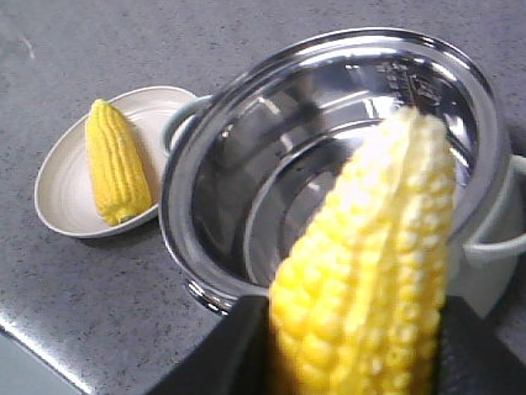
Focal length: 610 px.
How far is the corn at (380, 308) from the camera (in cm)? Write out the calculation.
True span ≈ 2.9 cm
Endpoints: (271, 302), (439, 312)
Span in the image = √((439 − 271)² + (312 − 302)²) = 168 px
Distance from the camera = focal length × true span / span in the image = 610 × 2.9 / 168 = 10.5 cm
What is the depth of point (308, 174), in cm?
50.9
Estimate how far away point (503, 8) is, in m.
0.619
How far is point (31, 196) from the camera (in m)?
0.656
